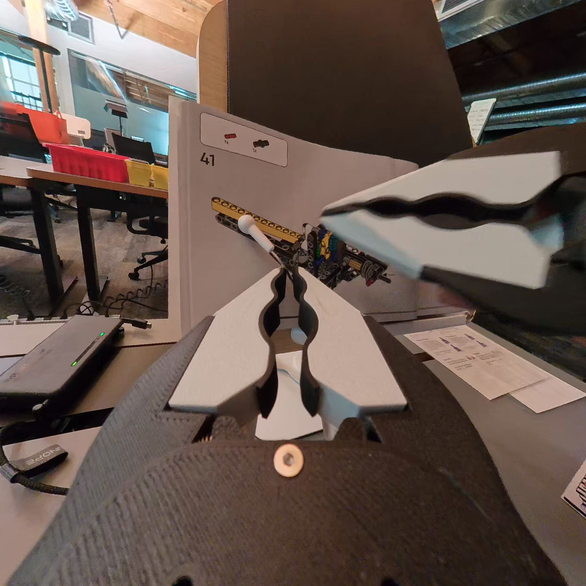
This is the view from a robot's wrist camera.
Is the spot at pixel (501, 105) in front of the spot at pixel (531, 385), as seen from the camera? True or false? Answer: False.
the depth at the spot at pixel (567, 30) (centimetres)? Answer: 286 cm.
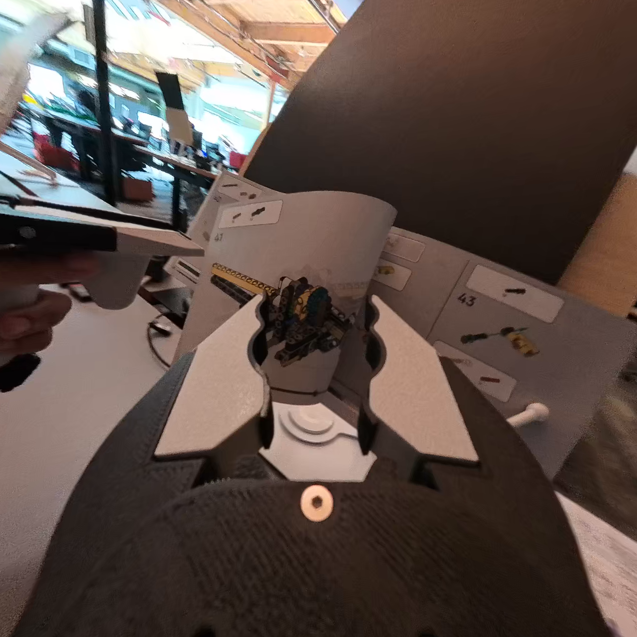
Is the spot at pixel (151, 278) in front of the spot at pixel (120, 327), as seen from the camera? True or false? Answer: False.
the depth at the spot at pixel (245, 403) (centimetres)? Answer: 7 cm.
